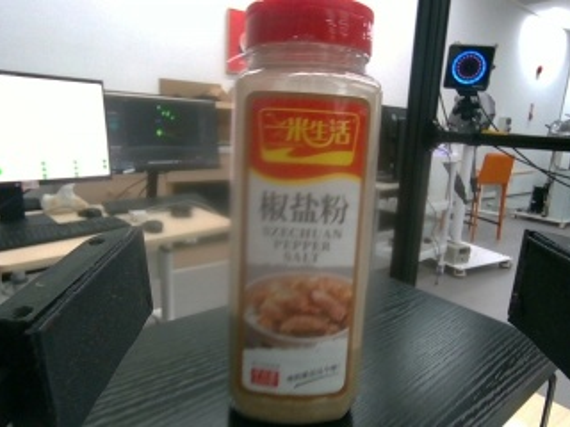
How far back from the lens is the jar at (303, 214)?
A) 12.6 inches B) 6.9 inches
B

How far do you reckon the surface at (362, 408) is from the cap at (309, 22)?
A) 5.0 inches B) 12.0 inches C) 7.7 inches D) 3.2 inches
C

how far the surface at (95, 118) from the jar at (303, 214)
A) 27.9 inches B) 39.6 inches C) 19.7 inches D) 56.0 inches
D

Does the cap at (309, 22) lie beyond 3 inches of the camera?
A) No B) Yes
B

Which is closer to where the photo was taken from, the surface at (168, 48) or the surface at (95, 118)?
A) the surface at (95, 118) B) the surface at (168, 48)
A

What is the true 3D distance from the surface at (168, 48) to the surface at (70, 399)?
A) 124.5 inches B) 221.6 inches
A

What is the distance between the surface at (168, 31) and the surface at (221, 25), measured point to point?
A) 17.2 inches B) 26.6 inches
A

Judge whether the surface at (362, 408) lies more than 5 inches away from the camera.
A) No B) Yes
B

